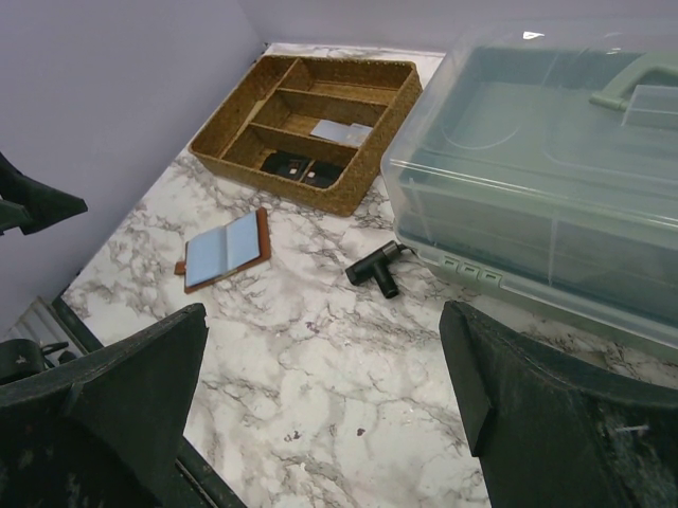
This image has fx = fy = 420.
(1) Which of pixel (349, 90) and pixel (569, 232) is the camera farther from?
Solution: Pixel (349, 90).
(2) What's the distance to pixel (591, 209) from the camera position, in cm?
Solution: 26.0 cm.
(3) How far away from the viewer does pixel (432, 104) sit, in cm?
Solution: 35.5 cm.
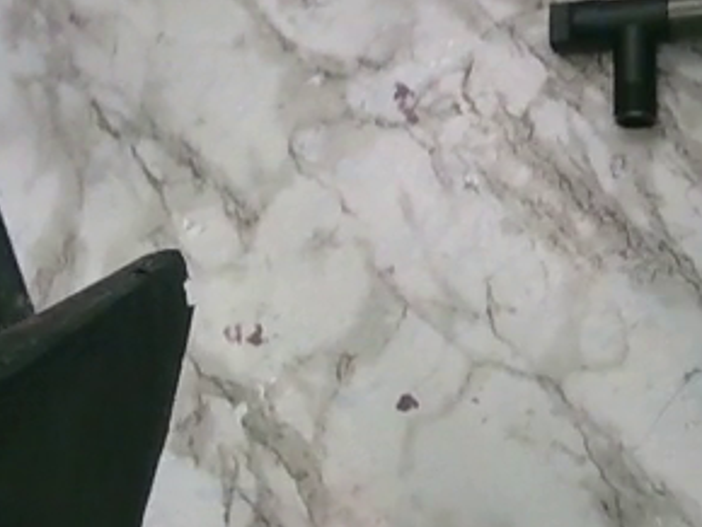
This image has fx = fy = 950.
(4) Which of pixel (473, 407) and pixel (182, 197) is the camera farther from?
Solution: Pixel (182, 197).
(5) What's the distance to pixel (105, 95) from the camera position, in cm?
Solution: 52.5 cm.
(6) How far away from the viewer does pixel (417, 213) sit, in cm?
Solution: 44.7 cm.
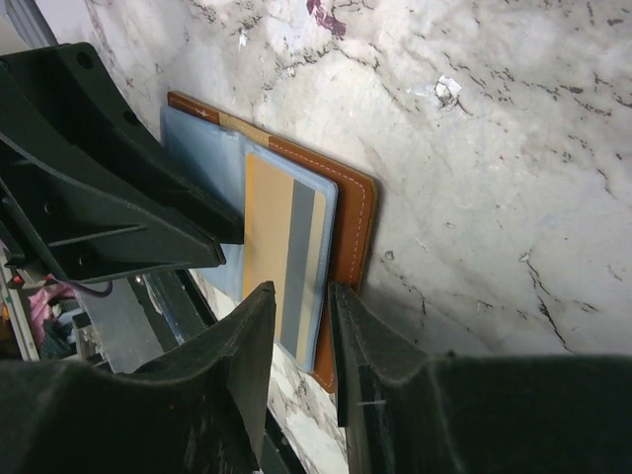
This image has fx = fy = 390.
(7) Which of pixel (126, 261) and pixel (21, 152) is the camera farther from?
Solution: Pixel (126, 261).
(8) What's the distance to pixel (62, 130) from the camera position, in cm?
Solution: 18.6 cm.
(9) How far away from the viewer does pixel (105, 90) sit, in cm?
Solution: 19.0 cm.
